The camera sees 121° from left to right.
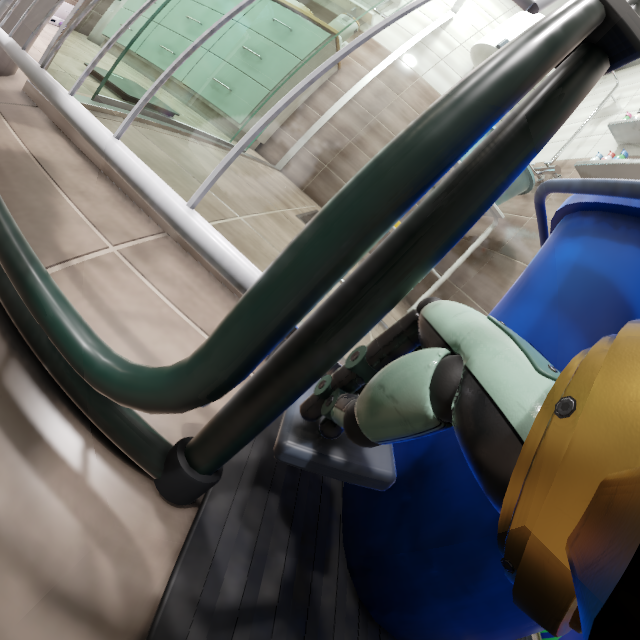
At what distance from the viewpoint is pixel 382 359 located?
12.4 centimetres

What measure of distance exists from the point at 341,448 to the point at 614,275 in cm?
16.5

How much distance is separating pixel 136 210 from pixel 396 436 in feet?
1.08

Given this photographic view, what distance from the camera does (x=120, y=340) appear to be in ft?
0.53

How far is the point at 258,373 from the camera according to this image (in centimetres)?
10.3

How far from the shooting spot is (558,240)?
0.509 feet

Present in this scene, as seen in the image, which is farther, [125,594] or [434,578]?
[434,578]

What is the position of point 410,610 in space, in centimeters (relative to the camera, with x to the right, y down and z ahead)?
(5.1, 16.3, 10.9)

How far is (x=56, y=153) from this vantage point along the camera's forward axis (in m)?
0.21

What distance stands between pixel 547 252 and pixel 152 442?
25.6 centimetres

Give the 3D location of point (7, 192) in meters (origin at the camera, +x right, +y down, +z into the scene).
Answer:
(-0.251, -0.103, 0.134)

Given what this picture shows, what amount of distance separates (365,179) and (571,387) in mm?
60

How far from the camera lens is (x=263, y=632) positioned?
8.5cm

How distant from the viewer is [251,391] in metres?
0.10

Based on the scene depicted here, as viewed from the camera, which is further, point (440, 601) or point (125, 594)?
point (440, 601)

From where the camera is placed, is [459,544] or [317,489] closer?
[459,544]

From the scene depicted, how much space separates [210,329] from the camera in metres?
0.24

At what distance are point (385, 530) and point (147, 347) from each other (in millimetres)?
186

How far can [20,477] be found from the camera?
2.65 inches

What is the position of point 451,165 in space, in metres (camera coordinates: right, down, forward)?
(0.033, -0.039, 0.065)

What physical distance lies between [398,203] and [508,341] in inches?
1.75

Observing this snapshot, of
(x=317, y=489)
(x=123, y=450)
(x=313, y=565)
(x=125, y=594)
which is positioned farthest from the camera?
(x=317, y=489)

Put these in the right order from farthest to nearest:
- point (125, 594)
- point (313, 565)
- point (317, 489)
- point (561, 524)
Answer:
1. point (317, 489)
2. point (313, 565)
3. point (125, 594)
4. point (561, 524)
